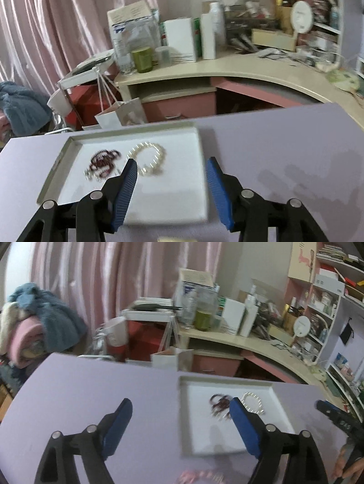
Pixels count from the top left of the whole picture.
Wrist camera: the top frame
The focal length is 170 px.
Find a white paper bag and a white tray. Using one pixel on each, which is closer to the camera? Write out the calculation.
White paper bag: pixel (119, 115), depth ≈ 63.3 cm
White tray: pixel (167, 201), depth ≈ 22.8 cm
Depths: 22.8 < 63.3
Answer: white tray
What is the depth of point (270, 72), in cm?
51.7
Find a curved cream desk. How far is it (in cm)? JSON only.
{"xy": [227, 69], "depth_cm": 58.5}
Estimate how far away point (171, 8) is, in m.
0.816
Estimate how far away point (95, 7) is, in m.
0.734
